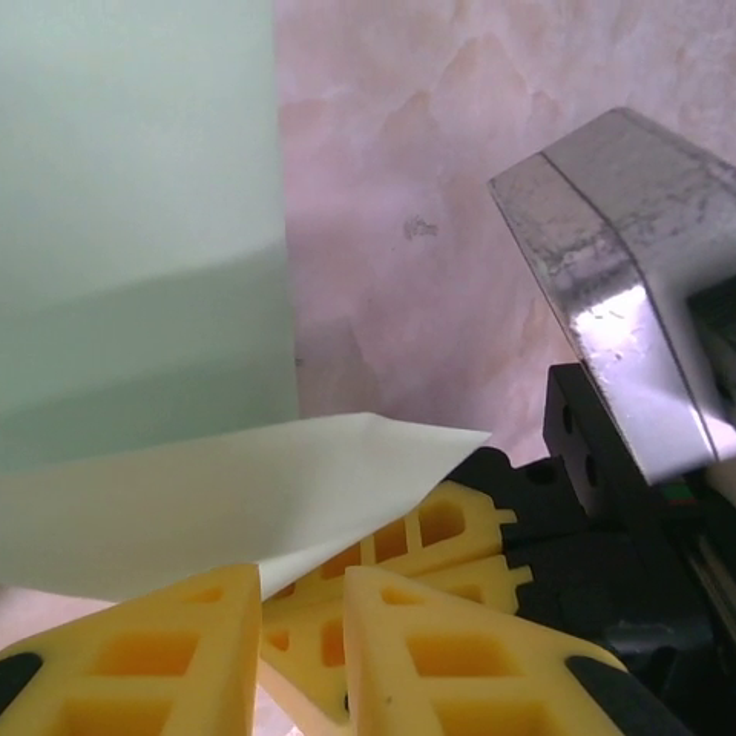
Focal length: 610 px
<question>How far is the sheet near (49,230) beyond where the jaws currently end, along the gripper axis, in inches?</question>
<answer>0.7 in</answer>
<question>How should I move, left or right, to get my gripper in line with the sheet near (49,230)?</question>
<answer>left</answer>
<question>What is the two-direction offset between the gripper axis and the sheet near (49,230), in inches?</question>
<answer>1.5 in left, 2.0 in up</answer>
